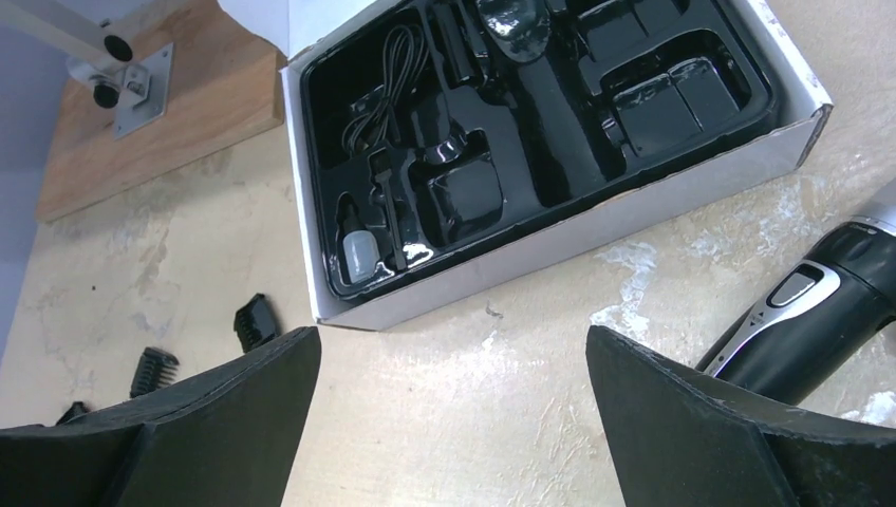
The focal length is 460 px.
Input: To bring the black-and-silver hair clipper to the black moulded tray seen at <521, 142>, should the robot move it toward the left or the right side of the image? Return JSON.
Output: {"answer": "left"}
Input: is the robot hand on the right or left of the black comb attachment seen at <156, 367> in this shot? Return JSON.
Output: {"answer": "right"}
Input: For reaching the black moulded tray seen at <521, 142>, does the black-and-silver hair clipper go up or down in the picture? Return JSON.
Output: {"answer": "up"}
